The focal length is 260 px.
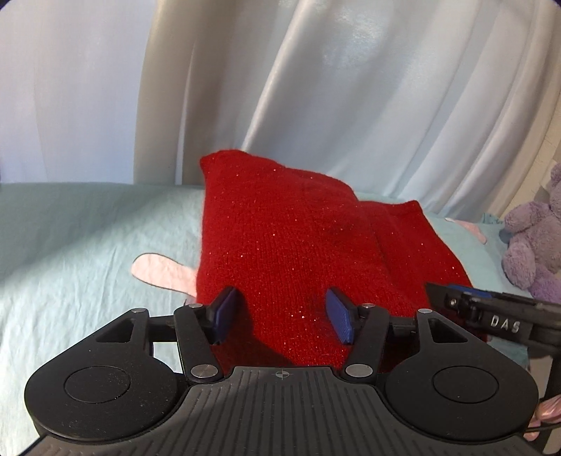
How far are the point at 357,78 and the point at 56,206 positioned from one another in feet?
1.477

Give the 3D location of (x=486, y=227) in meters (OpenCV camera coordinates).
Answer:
(0.516, -0.019, 0.513)

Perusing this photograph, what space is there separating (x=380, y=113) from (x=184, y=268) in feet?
1.223

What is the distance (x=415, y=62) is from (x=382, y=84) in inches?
3.02

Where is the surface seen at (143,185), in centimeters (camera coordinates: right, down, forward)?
(-18.1, -6.5, 31.4)

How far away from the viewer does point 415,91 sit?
35.3 cm

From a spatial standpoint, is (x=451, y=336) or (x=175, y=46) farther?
(x=175, y=46)

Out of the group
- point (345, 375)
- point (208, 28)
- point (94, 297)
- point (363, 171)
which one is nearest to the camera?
point (345, 375)

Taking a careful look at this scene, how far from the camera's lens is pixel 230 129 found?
0.351 metres

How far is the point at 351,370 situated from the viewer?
0.061 metres

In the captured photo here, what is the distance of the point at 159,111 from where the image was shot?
0.292 m

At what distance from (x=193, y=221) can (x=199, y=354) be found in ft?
0.782

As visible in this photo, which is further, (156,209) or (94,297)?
(156,209)

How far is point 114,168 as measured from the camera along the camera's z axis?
0.331 m

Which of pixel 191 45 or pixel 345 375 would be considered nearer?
pixel 345 375

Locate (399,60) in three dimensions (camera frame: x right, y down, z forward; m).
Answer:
(0.185, -0.269, 0.313)

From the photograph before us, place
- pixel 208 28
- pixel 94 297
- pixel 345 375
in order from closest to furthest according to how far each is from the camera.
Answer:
1. pixel 345 375
2. pixel 94 297
3. pixel 208 28

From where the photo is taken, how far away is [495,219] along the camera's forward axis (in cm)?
58.2

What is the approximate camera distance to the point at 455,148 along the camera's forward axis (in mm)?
442

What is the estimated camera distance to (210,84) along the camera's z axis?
29.3 cm

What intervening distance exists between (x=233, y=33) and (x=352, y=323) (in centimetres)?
33.1

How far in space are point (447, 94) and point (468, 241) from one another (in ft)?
0.936

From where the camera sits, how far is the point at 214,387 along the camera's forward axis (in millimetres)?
55
